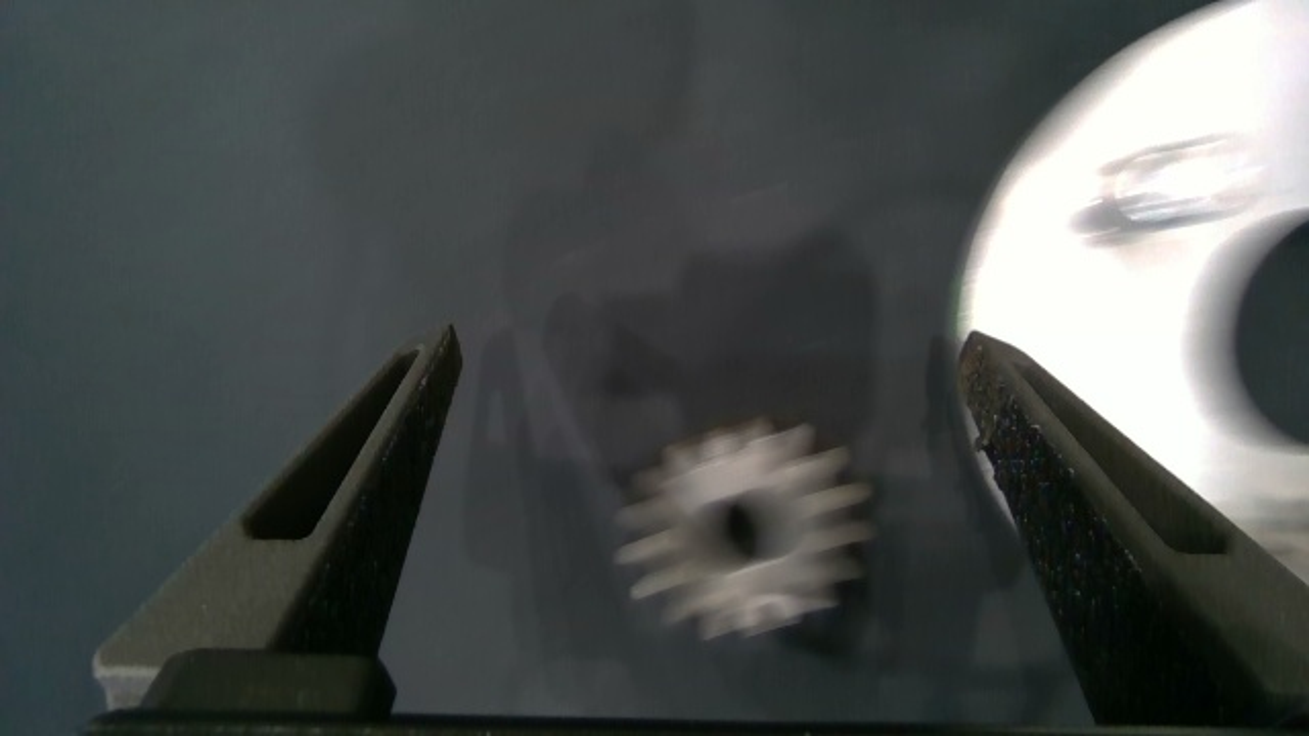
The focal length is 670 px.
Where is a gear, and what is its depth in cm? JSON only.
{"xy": [702, 522], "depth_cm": 15.0}
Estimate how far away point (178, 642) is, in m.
0.06
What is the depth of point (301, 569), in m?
0.07
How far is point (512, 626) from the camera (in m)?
0.16
